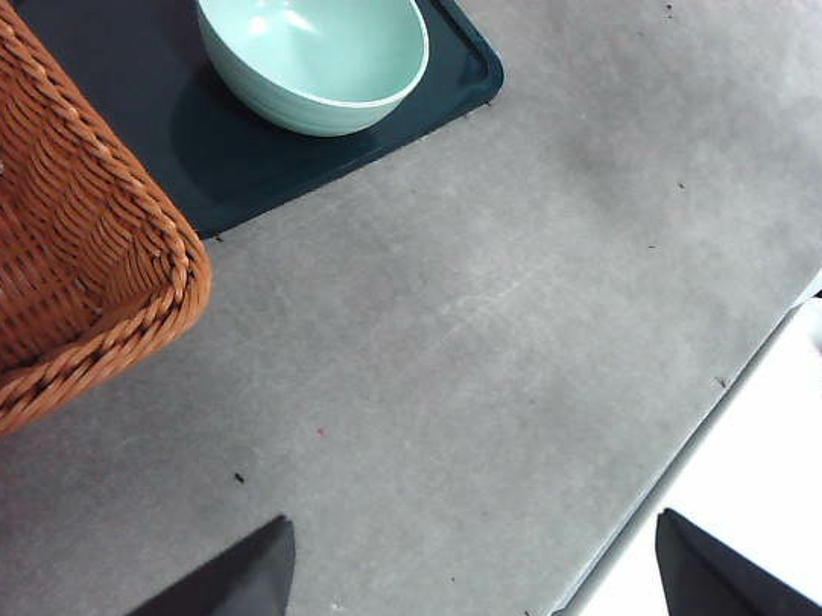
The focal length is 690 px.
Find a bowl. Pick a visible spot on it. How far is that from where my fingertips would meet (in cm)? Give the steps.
Where the fingertips would meet: at (483, 531), depth ~ 12.3 cm
Bowl: at (316, 63), depth ~ 41.4 cm
Forward = object depth - fingertip depth = 41.4 - 12.3 = 29.1 cm
Right of the fingertips ~ -9.7 cm
Down from the fingertips ~ -21.1 cm
Distance = sqrt(forward**2 + right**2 + down**2) = sqrt(29.1**2 + (-9.7)**2 + (-21.1)**2) = 37.2 cm
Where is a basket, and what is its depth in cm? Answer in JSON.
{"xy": [70, 274], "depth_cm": 30.2}
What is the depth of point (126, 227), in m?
0.281
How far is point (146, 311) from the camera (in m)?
0.258
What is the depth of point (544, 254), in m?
0.443
